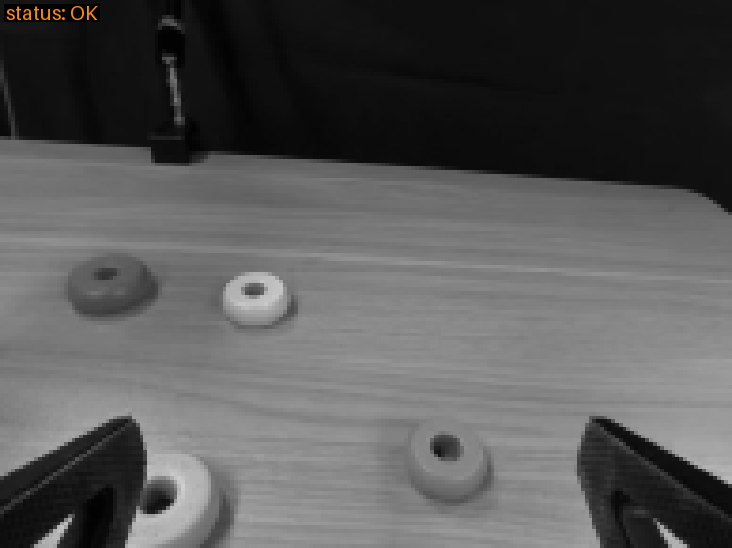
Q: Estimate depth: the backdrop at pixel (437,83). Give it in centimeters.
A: Approximately 63.6 cm.
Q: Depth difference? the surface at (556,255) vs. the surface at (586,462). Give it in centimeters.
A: About 35.5 cm further away.
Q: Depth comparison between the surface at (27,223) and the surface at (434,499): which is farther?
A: That would be the surface at (27,223).
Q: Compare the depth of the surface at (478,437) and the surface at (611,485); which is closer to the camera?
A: Closer: the surface at (611,485)
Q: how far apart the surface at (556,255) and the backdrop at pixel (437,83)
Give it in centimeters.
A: Close to 32.6 cm.
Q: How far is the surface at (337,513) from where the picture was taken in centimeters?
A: It's roughly 22.4 cm from the lens.
